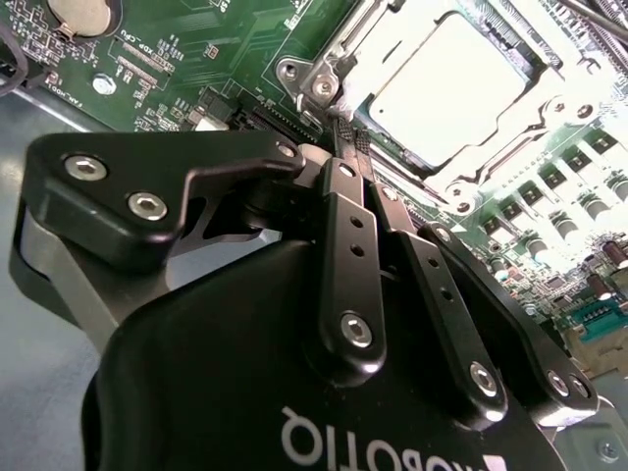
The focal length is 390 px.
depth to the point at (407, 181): 162 mm
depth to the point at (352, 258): 87 mm
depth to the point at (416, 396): 75 mm
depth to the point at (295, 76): 138 mm
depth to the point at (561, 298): 205 mm
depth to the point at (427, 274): 97 mm
